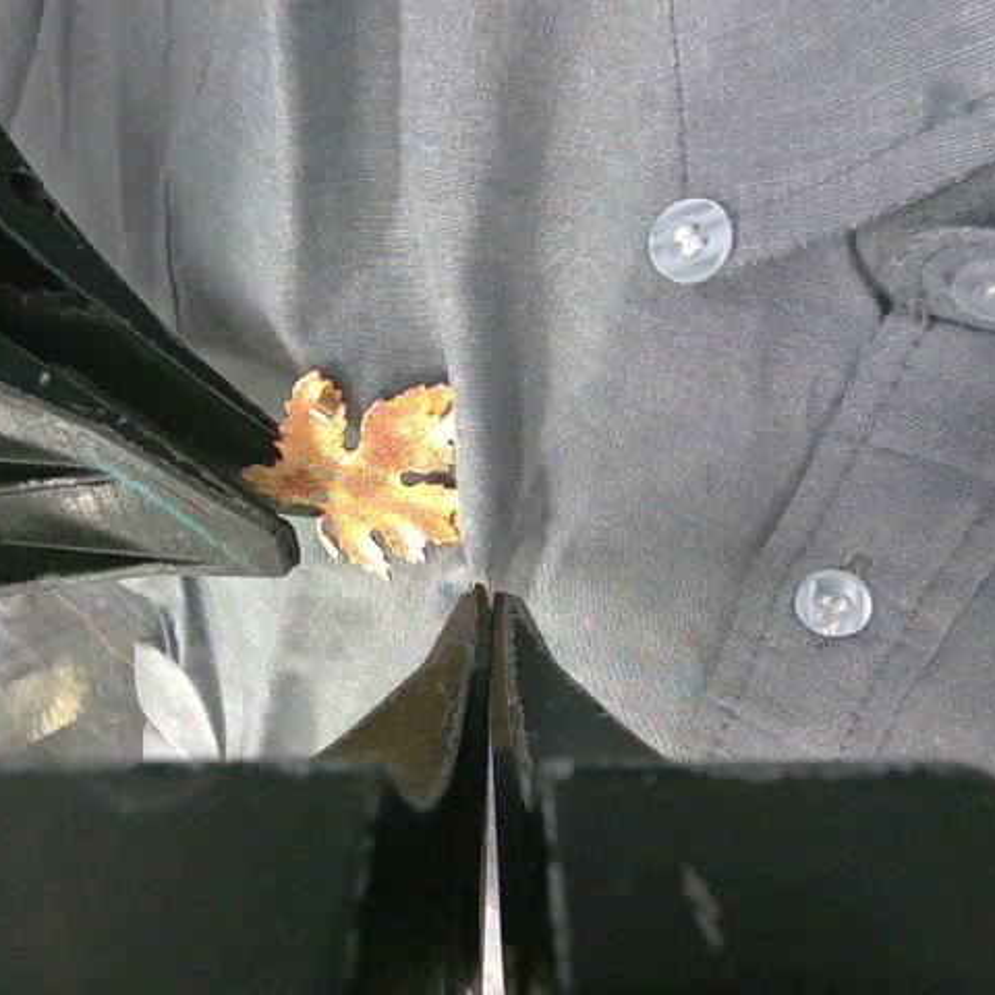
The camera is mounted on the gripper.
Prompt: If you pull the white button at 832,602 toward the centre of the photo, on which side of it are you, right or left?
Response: Left.

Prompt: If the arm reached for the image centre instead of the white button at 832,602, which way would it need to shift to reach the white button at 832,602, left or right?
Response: Right.

